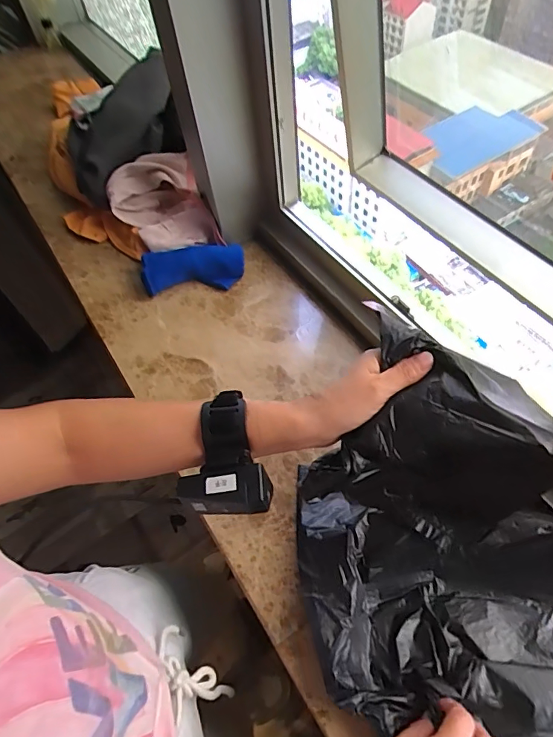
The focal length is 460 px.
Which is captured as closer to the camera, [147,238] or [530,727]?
[530,727]

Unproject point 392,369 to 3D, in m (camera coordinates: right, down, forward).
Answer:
(0.090, 0.001, 0.360)

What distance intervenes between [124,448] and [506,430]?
0.284m

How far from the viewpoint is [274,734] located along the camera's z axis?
1.072 metres

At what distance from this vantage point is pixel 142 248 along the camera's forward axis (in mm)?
693

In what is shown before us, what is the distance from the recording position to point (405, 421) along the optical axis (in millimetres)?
351

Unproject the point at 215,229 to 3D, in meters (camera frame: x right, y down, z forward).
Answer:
(-0.088, -0.202, 0.677)

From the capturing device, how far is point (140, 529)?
134.0cm

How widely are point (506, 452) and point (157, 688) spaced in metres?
0.297

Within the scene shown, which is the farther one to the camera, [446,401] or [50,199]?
[50,199]

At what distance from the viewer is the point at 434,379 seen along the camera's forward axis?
13.95 inches

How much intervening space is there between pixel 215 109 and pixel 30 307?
1075 millimetres

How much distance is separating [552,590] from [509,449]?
0.599ft

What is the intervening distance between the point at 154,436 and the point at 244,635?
1041mm

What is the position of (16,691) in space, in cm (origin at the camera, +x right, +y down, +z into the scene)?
(-11.3, 14.1, 20.2)

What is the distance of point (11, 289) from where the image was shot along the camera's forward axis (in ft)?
4.671

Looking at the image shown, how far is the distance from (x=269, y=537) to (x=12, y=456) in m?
0.250

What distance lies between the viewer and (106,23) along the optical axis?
1.079 meters

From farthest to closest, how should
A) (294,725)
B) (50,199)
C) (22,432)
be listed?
(294,725), (50,199), (22,432)

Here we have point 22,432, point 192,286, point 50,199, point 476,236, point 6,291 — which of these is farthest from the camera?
point 6,291

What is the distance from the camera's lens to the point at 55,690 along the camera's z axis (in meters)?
0.217

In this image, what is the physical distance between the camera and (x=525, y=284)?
542 millimetres

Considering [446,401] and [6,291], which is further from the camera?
[6,291]
